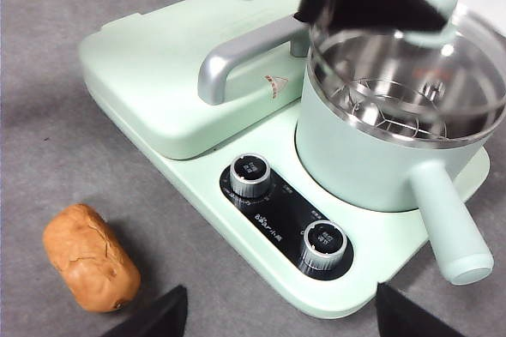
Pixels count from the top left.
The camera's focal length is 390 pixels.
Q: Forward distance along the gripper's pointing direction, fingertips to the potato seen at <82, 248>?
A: 15.6 cm
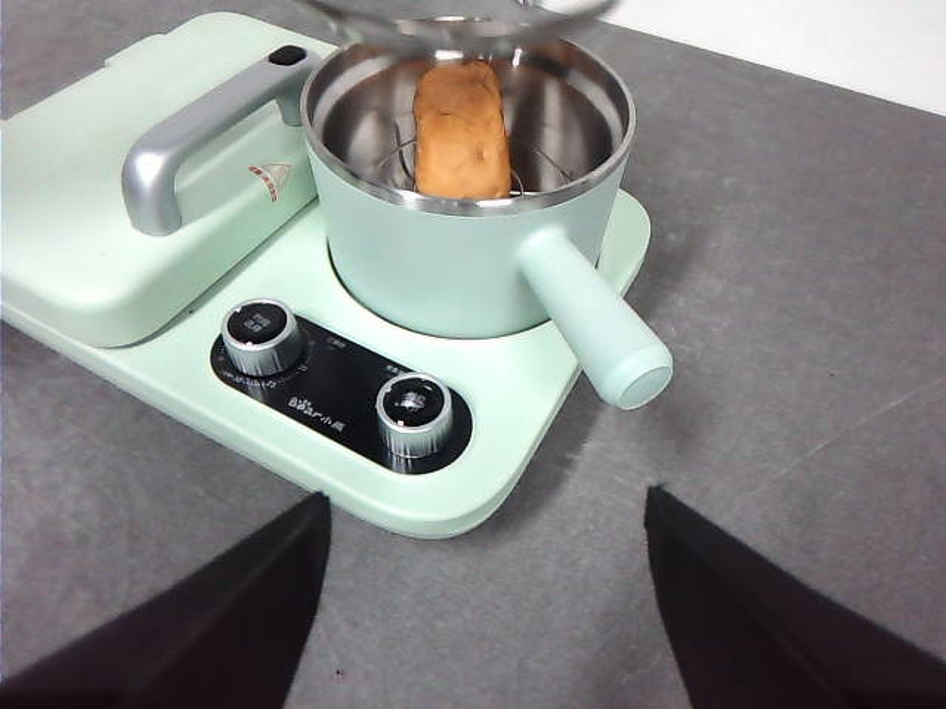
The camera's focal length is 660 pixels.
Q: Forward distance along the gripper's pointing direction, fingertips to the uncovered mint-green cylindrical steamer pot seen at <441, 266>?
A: 18.9 cm
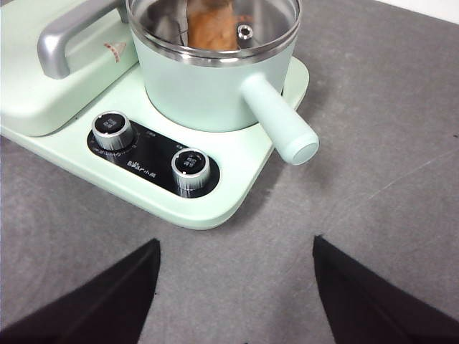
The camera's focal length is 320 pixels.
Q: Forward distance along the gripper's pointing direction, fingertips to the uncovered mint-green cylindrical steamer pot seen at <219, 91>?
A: 18.4 cm
